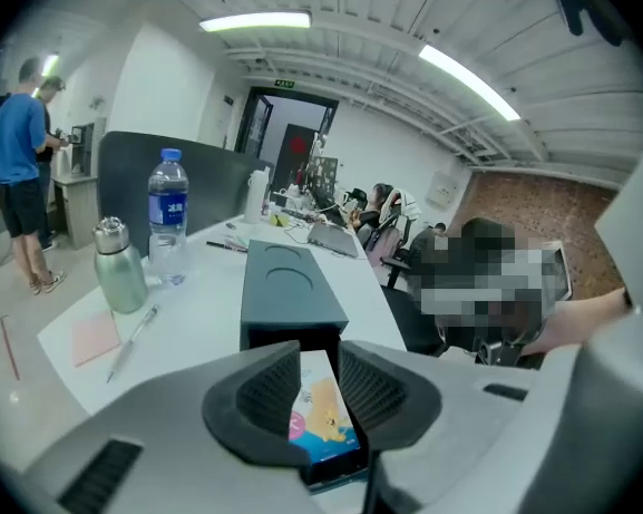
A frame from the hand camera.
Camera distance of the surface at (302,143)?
Close to 328 cm.
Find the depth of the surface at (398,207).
The surface at (398,207) sits about 139 cm away.
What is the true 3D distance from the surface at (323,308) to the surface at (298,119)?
Estimated: 414 cm.
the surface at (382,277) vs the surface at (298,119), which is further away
The more distant is the surface at (298,119).
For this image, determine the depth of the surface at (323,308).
25 cm, roughly.
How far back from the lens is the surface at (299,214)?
The depth is 101 cm.
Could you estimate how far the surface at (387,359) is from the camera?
It's 7 cm away.
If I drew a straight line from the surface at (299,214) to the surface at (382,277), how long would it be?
198 cm or so.
